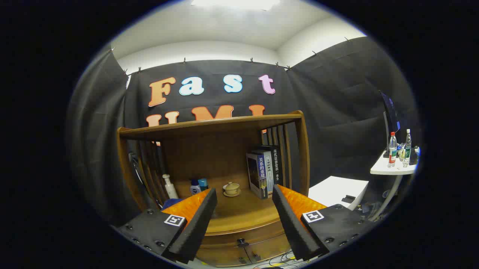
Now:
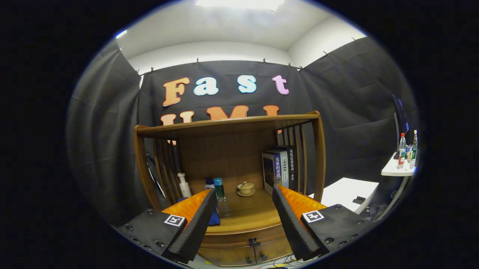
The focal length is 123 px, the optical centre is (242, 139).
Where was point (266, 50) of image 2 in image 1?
[254, 50]
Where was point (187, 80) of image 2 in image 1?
[173, 80]
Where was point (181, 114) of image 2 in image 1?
[166, 114]
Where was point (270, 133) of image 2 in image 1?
[254, 133]
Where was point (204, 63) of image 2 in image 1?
[191, 62]
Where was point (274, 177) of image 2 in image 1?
[258, 177]
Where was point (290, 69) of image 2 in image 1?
[278, 68]
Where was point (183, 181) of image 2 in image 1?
[168, 182]
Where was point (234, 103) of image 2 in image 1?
[219, 103]
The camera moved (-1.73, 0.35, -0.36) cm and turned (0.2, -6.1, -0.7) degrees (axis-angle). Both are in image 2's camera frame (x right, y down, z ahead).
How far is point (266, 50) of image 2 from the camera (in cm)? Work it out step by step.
In image 1: (254, 50)
Lens distortion: too large to triangulate
Estimated depth ~ 131.7 cm
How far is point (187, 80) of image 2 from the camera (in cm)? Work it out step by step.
In image 1: (173, 80)
Lens distortion: too large to triangulate
Estimated depth ~ 95.3 cm
